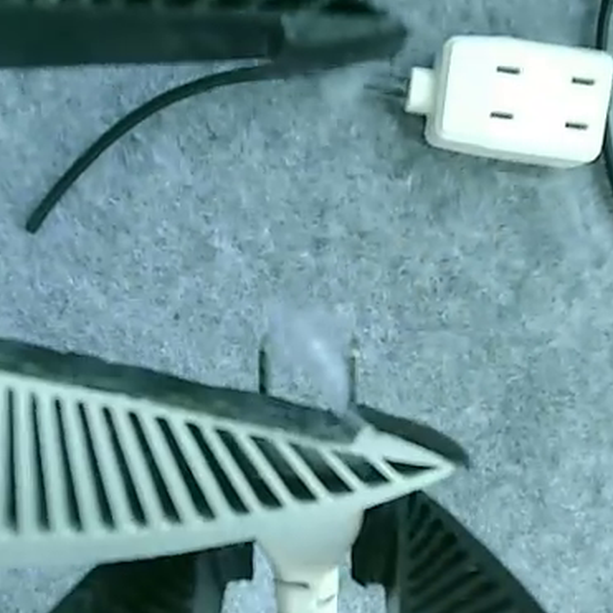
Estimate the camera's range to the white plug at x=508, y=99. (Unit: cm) Looks like 20.8 cm.
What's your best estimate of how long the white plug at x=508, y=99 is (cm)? Estimated 5.7 cm.
